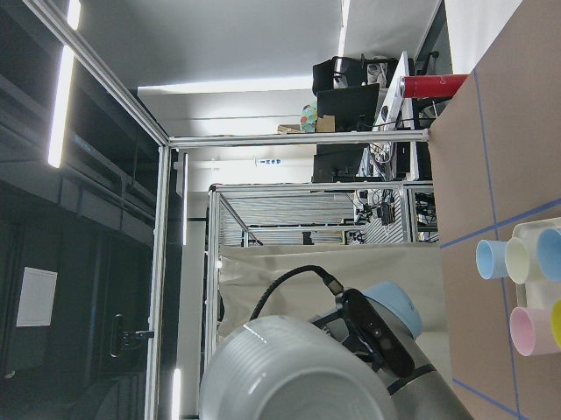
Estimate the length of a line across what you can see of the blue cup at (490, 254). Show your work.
Physical size: about 6.8 cm
Opposite edges: (490, 241), (492, 278)
Apparent size = sqrt((492 - 490)^2 + (278 - 241)^2) = 37 px
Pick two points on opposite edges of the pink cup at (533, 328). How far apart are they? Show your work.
Physical size: about 6.9 cm
Opposite edges: (532, 308), (536, 354)
Apparent size = sqrt((536 - 532)^2 + (354 - 308)^2) = 46 px
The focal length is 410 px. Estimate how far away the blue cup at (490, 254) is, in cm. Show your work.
Depth = focal length * physical size / apparent size = 410 * 6.8 / 37 = 75.4 cm
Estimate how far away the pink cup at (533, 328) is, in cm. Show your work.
Depth = focal length * physical size / apparent size = 410 * 6.9 / 46 = 61.5 cm
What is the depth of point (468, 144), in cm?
105.4
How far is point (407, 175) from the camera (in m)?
2.091
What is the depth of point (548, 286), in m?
0.716
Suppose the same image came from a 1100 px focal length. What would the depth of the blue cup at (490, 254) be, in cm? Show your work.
Depth = focal length * physical size / apparent size = 1100 * 6.8 / 37 = 202.2 cm
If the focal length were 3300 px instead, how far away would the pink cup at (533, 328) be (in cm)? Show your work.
Depth = focal length * physical size / apparent size = 3300 * 6.9 / 46 = 495.0 cm
